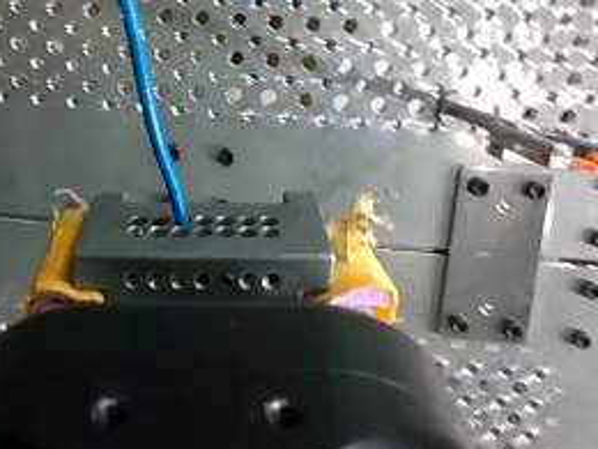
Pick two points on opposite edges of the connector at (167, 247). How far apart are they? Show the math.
Physical size ≈ 4.3 cm
Endpoints: (76, 249), (329, 246)
Apparent size = √((329 - 76)² + (249 - 246)²) = 253 px
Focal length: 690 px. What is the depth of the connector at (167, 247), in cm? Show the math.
Depth = focal length · physical size / apparent size = 690 · 4.3 / 253 = 11.7 cm
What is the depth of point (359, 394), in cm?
7.4
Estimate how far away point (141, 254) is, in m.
0.12
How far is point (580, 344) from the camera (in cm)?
40.0
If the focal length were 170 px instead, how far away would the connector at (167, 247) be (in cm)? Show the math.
Depth = focal length · physical size / apparent size = 170 · 4.3 / 253 = 2.9 cm
